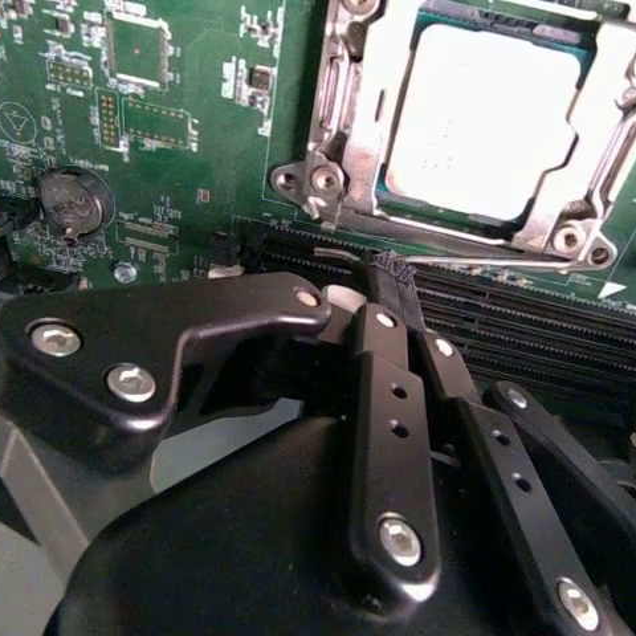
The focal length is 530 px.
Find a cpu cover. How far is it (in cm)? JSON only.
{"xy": [349, 93], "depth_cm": 13.3}
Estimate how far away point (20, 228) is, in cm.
16.9
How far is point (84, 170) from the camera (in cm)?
16.3
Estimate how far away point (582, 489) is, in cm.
9.8
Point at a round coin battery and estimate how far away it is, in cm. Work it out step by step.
Position in the image: (78, 202)
Opposite edges: (70, 170), (86, 235)
Span in pixels = √((86 − 70)² + (235 − 170)²) = 67 px
Real span ≈ 2.1 cm
Distance from the camera = focal length × real span ÷ span in pixels = 530 × 2.1 ÷ 67 = 16.6 cm
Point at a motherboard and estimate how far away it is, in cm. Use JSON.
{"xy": [184, 80], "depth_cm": 14.3}
